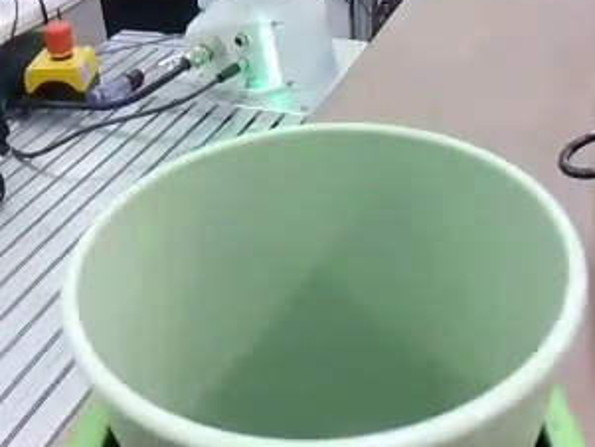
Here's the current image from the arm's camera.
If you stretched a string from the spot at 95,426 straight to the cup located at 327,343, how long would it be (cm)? Measured point to point, the spot at 95,426 and the cup located at 327,343 are 5.7cm apart.
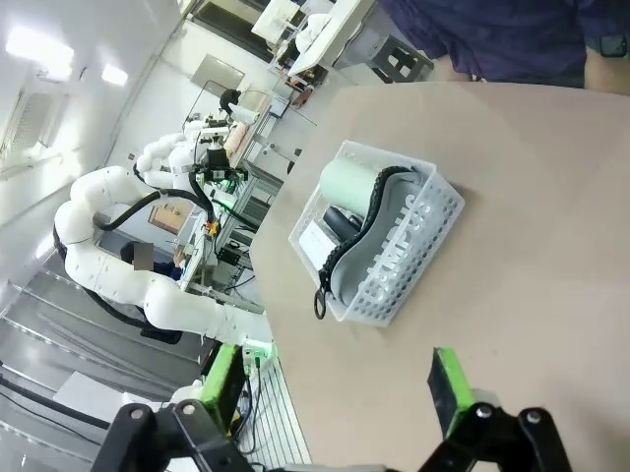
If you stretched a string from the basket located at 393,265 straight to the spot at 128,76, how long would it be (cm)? Measured point to point, the basket located at 393,265 and the spot at 128,76 are 499.1cm apart.
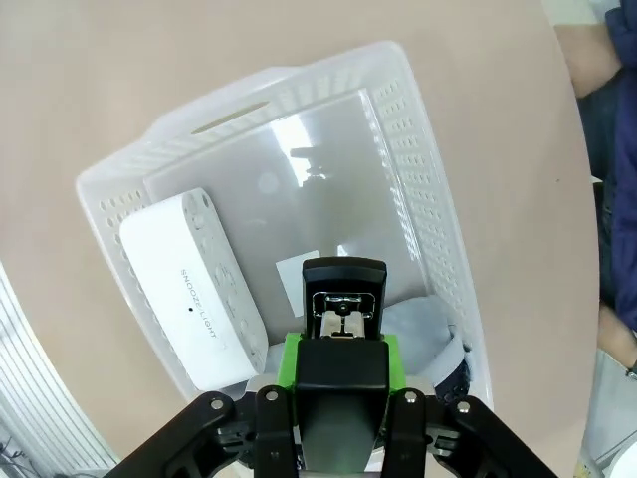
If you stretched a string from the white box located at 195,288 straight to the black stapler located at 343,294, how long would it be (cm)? Measured point to point, the white box located at 195,288 and the black stapler located at 343,294 are 11.4cm apart.
